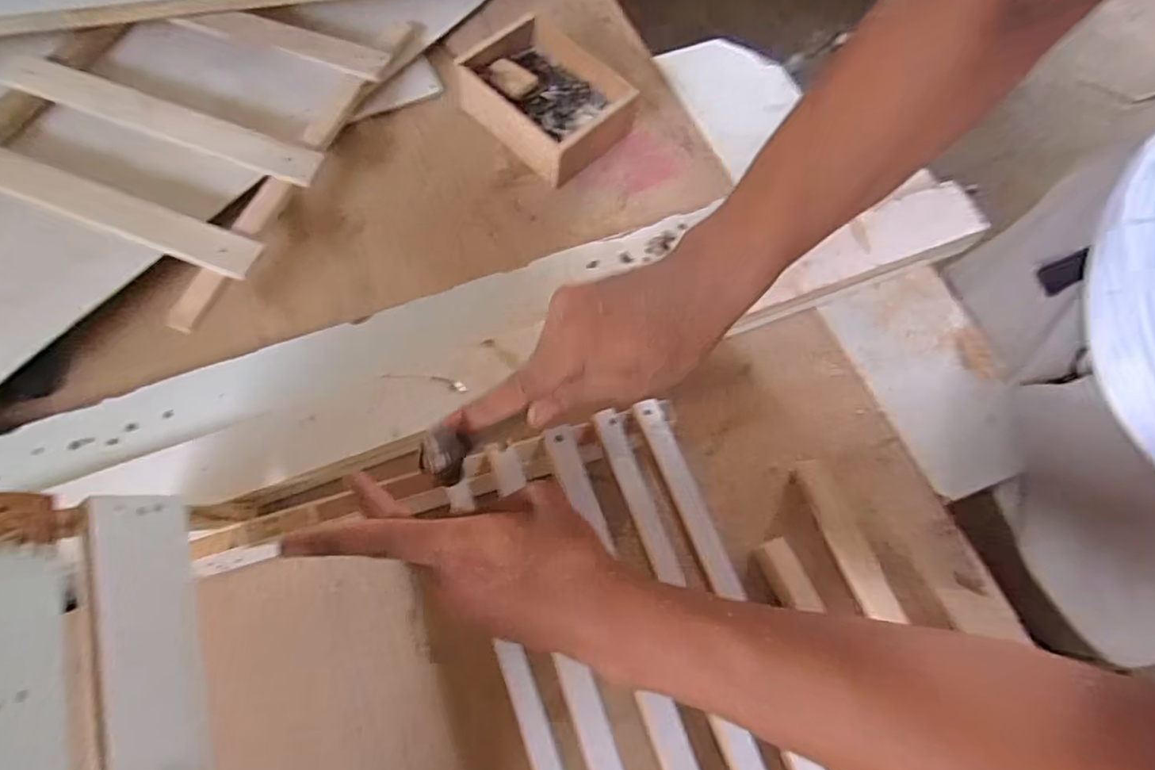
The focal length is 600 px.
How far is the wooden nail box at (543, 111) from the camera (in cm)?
57.3
